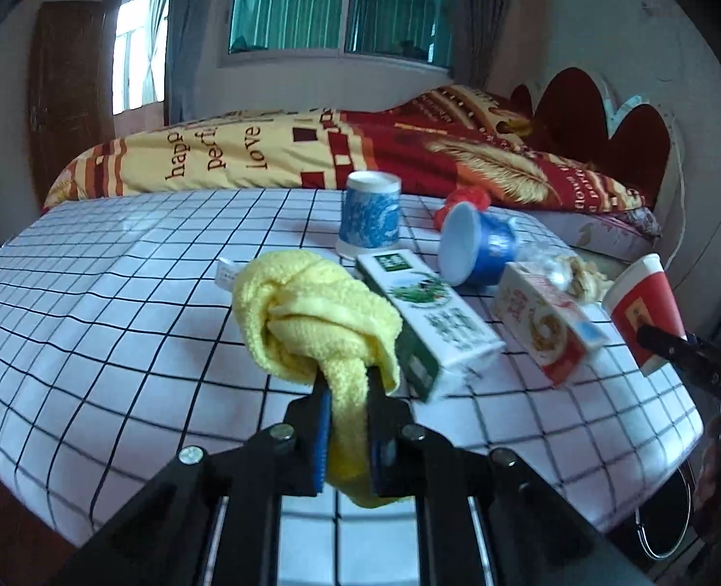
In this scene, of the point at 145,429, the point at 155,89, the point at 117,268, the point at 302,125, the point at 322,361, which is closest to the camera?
the point at 322,361

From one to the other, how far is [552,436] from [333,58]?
208.7 centimetres

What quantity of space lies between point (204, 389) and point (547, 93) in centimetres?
192.3

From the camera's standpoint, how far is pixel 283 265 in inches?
4.39

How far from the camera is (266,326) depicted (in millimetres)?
108

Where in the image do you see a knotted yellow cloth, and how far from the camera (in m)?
(307, 317), 0.103 m

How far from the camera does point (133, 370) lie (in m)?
0.160

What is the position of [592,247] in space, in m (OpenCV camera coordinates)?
(0.669, -0.134, 0.650)

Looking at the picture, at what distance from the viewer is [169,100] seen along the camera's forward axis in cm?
131.8

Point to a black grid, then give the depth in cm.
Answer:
(115, 317), 19.5 cm

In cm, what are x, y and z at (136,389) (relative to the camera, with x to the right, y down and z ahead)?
(-15.0, 6.4, 14.9)

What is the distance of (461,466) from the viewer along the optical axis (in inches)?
2.29

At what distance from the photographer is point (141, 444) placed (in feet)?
0.395

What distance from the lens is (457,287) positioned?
28.6cm

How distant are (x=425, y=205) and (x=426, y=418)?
1.281ft

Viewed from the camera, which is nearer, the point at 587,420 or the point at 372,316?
the point at 372,316

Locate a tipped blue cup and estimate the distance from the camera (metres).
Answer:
(475, 245), 0.239 metres

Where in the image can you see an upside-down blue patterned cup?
[370,217]

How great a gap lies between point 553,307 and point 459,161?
0.430 metres

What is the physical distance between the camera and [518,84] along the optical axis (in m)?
1.397

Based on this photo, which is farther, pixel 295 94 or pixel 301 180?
pixel 295 94
